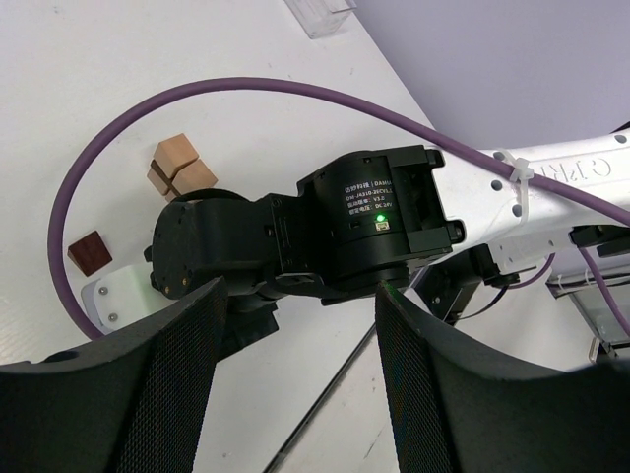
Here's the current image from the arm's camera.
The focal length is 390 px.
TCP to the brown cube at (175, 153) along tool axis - 22.6cm.
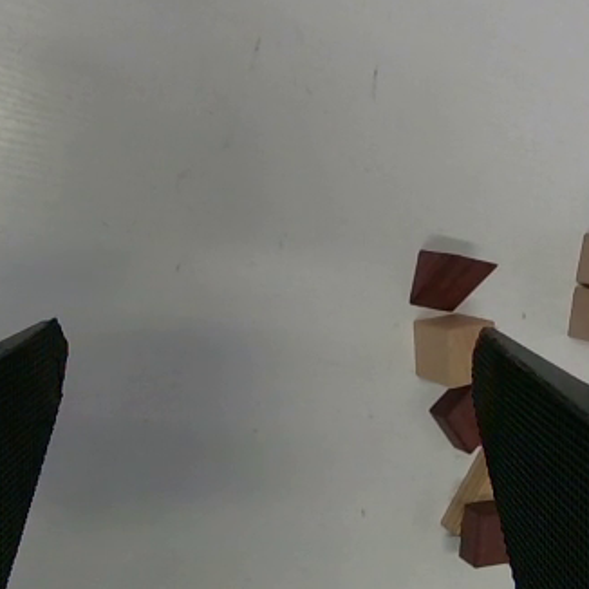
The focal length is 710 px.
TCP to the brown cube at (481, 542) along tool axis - 3.5cm.
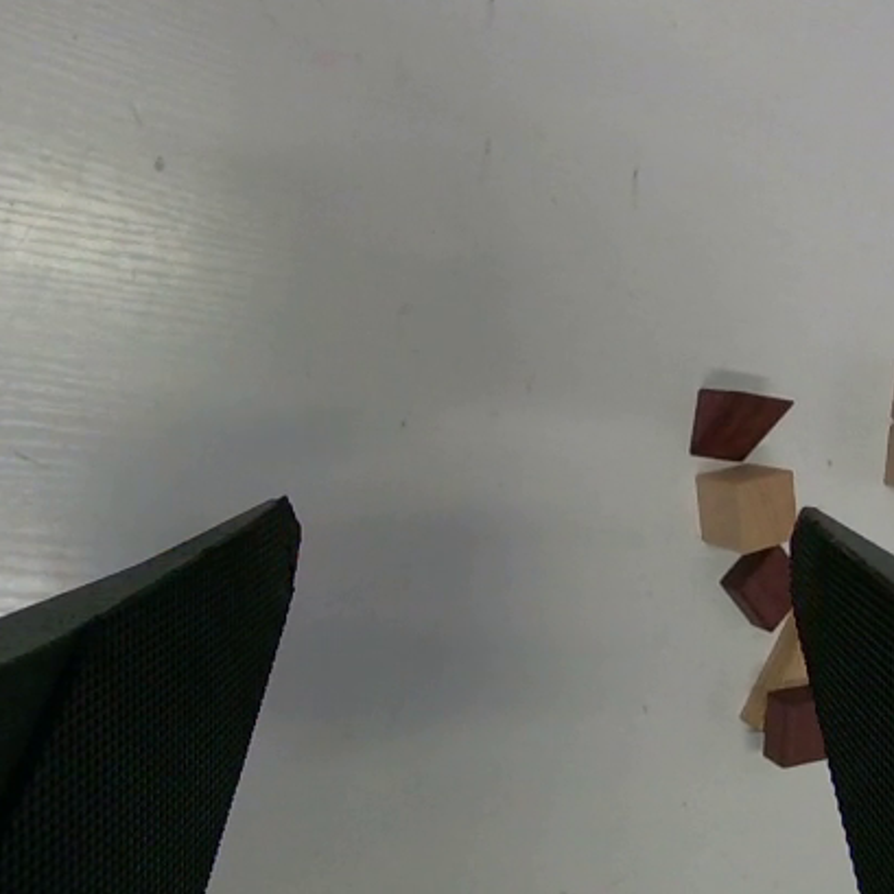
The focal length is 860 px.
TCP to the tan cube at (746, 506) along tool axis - 11.1cm.
